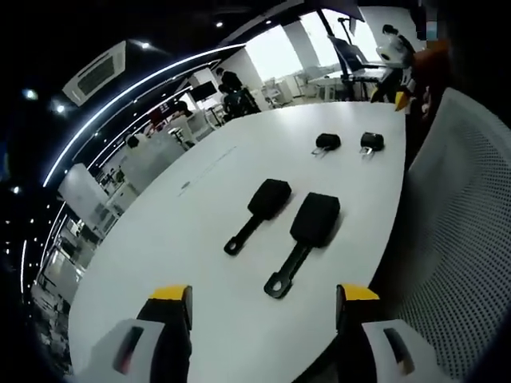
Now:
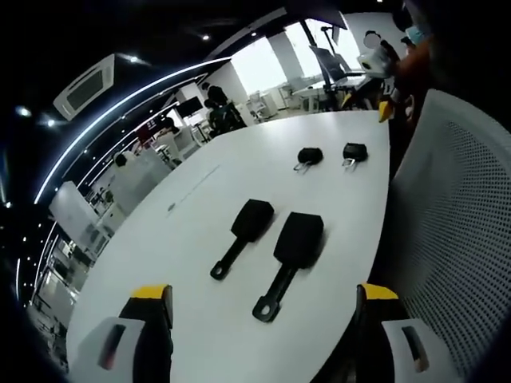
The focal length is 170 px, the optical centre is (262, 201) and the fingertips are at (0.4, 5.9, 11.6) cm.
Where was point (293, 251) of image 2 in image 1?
[309, 230]
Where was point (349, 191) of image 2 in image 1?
[365, 177]
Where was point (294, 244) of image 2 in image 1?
[310, 223]
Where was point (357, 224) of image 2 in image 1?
[372, 208]
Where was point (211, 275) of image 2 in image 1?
[224, 250]
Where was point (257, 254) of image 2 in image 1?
[273, 232]
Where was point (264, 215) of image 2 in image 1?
[282, 195]
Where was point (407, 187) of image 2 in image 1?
[420, 180]
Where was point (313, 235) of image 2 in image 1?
[329, 216]
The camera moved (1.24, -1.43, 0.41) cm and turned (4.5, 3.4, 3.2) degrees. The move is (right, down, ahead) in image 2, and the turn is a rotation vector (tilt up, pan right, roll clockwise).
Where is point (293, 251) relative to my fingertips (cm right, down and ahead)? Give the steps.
Match in image 1: (309, 230)
Lens distortion: too large to triangulate
Depth: about 21.0 cm
Right of the camera: about 4.0 cm
Down from the camera: about 6.4 cm
Offset = (right, down, depth) - fingertips = (4.0, 6.4, 21.0) - (0.4, 5.9, 11.6) = (3.6, 0.5, 9.4) cm
Would the fingertips close on that exact spot? no
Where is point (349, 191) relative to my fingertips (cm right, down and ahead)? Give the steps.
Match in image 1: (365, 177)
Lens distortion: too large to triangulate
Depth: about 27.6 cm
Right of the camera: about 15.6 cm
Down from the camera: about -1.9 cm
Offset = (right, down, depth) - fingertips = (15.6, -1.9, 27.6) - (0.4, 5.9, 11.6) = (15.2, -7.8, 16.0) cm
Would the fingertips close on that exact spot? no
